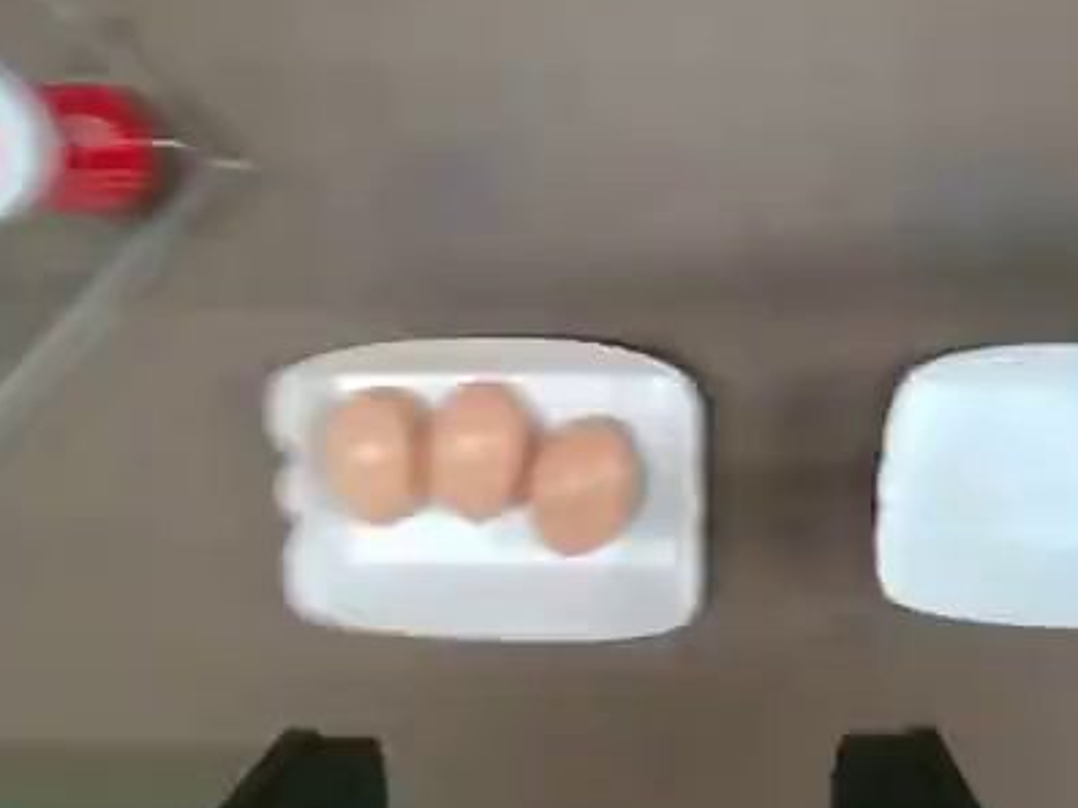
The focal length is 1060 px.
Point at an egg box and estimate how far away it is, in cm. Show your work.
Position in the image: (436, 572)
Opposite edges: (276, 489), (703, 489)
Size in pixels = 703 - 276 = 427 px
Real size ≈ 18.6 cm
Depth = focal length · real size / size in pixels = 1060 · 18.6 / 427 = 46.2 cm
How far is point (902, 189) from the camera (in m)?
0.420
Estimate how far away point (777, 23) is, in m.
0.407
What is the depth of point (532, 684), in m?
0.482
